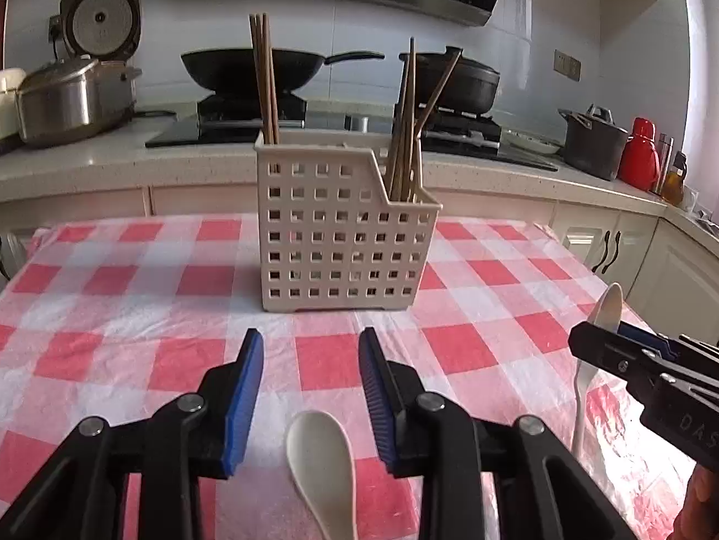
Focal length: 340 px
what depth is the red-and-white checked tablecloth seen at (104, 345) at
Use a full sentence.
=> From the lens, the red-and-white checked tablecloth seen at (104, 345) is about 24.2 cm away.
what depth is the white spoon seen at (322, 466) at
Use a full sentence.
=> From the lens, the white spoon seen at (322, 466) is about 16.7 cm away.
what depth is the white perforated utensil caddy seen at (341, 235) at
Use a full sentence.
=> From the lens, the white perforated utensil caddy seen at (341, 235) is about 26.9 cm away.
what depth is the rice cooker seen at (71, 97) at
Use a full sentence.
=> From the lens, the rice cooker seen at (71, 97) is about 51.6 cm away.
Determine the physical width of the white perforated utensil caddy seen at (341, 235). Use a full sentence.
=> The true width of the white perforated utensil caddy seen at (341, 235) is 14.1 cm.
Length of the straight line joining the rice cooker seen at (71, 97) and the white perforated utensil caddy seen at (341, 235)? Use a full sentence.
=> Measured point to point, the rice cooker seen at (71, 97) and the white perforated utensil caddy seen at (341, 235) are 65.2 cm apart.
